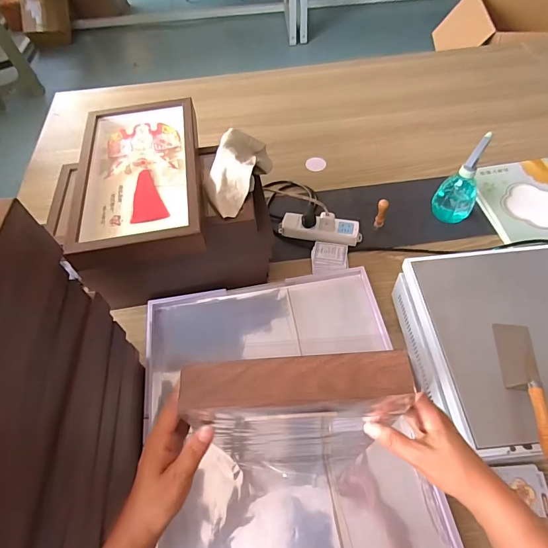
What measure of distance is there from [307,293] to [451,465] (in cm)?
45.2

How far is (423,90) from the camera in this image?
1210mm

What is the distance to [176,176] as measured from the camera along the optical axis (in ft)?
2.160

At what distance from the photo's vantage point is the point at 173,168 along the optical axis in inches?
25.90

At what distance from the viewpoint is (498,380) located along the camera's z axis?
0.534 metres

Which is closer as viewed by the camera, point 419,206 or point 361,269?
point 361,269

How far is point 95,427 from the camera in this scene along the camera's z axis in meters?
0.467

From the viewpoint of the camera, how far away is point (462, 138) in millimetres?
1004

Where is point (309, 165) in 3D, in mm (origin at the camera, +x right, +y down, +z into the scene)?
(94, -288, 986)

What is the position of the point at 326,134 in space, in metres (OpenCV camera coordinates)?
(0.153, -0.404, 1.083)

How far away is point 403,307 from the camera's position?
27.17 inches

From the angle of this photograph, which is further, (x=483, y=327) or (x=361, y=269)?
(x=361, y=269)

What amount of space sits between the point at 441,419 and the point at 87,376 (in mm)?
402

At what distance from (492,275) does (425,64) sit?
993mm

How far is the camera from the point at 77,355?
44.1cm

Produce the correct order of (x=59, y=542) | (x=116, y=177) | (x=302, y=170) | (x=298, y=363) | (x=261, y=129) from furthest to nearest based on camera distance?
(x=261, y=129) > (x=302, y=170) > (x=116, y=177) > (x=59, y=542) > (x=298, y=363)

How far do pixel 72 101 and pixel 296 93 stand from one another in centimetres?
71.9

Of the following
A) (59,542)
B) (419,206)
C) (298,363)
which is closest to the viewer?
(298,363)

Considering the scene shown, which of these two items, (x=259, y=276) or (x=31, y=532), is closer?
(x=31, y=532)

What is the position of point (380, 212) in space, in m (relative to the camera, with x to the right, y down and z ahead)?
(0.233, -0.136, 0.818)

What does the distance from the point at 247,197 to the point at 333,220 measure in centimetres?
25.6

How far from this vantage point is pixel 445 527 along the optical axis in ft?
1.744

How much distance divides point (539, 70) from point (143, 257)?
1.311m
